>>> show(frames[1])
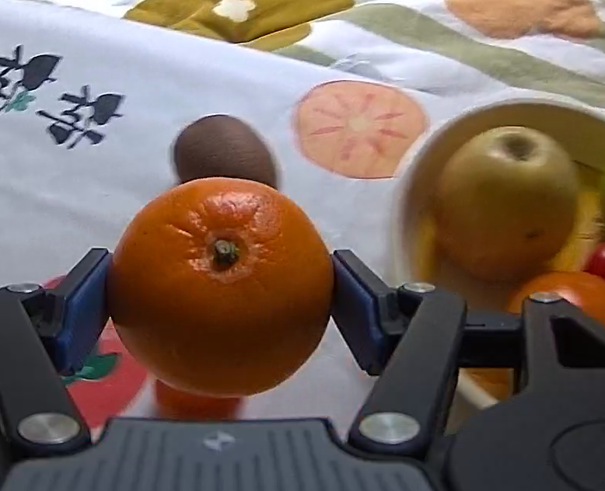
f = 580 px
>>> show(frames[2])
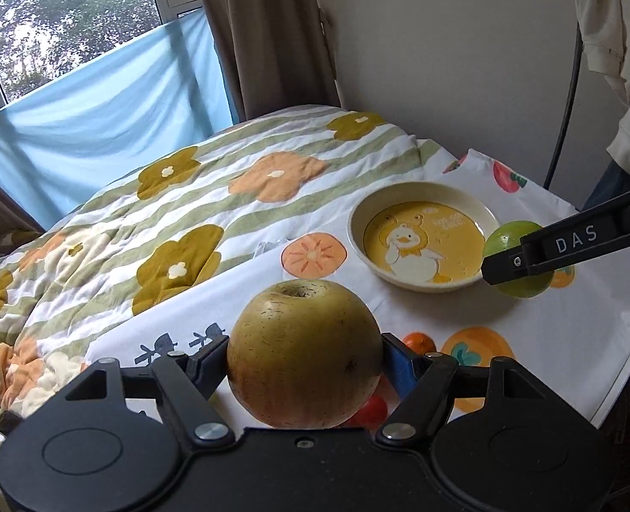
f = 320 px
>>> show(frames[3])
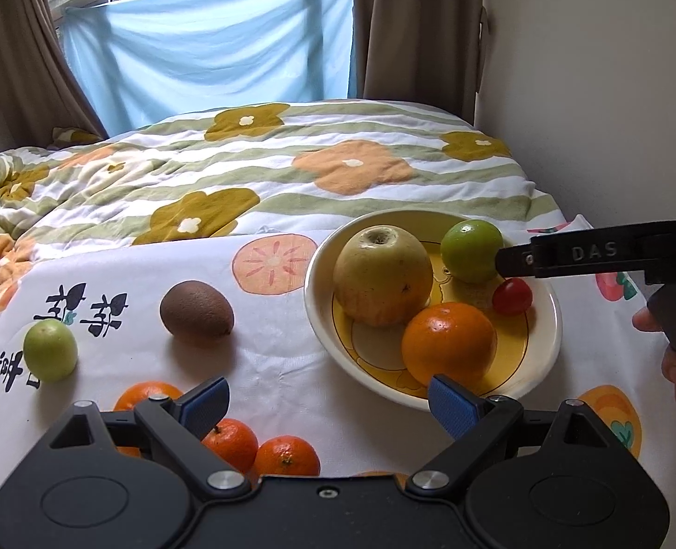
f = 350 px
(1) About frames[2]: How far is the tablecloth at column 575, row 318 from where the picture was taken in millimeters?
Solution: about 274 millimeters
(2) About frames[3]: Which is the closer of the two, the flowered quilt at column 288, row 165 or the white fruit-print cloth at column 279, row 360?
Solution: the white fruit-print cloth
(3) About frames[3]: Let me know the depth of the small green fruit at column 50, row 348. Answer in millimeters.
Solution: about 199 millimeters
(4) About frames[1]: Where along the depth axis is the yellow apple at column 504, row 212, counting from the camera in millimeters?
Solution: about 242 millimeters
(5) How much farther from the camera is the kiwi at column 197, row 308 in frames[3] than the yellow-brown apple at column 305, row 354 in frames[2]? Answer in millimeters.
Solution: 130 millimeters
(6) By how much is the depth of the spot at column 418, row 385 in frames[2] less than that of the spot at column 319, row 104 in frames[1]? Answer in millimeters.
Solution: 269 millimeters
